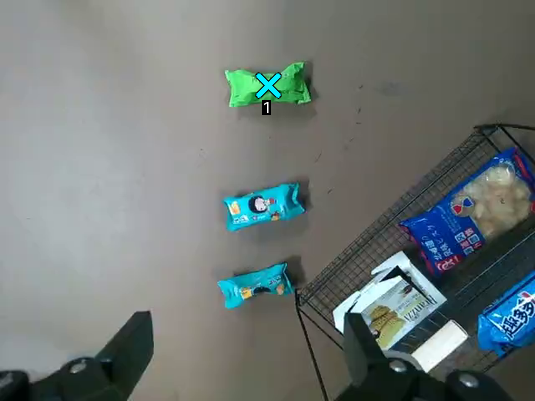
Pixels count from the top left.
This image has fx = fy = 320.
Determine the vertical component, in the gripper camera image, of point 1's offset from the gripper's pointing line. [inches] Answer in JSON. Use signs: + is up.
{"up_in": 7.3}
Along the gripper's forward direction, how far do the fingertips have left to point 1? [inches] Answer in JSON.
{"result_in": 13.1}
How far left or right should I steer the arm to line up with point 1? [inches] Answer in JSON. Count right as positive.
{"right_in": 0.3}
